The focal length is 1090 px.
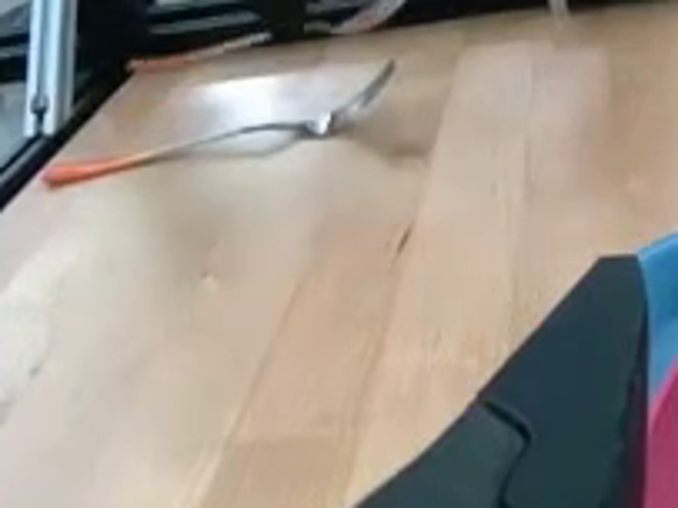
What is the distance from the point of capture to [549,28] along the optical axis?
679 millimetres

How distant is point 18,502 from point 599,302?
0.338 meters

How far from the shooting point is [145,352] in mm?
464

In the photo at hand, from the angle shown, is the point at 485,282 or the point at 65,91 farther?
the point at 65,91

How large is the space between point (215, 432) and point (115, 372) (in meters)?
0.069

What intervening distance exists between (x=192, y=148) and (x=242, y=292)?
0.585 feet

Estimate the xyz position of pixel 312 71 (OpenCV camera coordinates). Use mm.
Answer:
(-15, -115, 701)

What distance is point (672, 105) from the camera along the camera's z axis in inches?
21.15

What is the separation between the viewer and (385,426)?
380mm

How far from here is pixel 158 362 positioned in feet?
1.487

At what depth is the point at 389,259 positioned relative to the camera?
0.476 meters

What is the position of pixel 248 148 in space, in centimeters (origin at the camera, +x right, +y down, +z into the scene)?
(-4.7, -5.9, 62.2)

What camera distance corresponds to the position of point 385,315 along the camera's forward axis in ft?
1.437

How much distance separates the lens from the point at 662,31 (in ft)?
2.059

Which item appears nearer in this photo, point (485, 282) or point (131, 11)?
point (485, 282)

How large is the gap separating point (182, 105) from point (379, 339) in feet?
1.070

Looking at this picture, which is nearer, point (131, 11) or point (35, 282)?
point (35, 282)

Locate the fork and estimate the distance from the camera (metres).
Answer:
(228, 135), 0.642 metres
